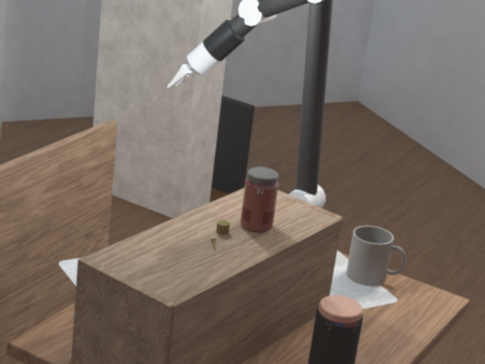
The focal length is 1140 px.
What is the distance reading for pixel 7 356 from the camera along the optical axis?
2.759 metres

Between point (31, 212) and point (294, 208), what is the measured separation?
0.701 metres

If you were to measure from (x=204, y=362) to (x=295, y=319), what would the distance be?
29.3cm

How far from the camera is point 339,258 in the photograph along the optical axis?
8.483ft

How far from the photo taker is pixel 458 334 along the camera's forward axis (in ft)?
13.188

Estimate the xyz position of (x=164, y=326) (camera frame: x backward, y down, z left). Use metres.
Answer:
(-1.907, 0.242, 0.130)

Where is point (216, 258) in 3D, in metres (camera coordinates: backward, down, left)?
(-2.062, 0.139, 0.047)

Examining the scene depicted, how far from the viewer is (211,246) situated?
2106mm

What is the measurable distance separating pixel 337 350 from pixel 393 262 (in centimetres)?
242.1

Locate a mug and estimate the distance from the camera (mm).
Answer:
(372, 255), 2454 mm

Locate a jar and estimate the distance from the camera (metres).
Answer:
(259, 199), 2.144 metres

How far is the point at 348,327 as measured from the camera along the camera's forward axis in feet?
6.815

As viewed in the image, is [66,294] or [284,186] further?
[284,186]

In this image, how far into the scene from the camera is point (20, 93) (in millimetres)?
5314

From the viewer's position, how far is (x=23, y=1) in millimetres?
5136

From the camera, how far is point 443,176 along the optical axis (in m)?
5.352

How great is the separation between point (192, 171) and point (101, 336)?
100.85 inches

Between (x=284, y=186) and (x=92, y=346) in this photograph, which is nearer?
(x=92, y=346)

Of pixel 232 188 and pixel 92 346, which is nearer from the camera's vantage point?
pixel 92 346
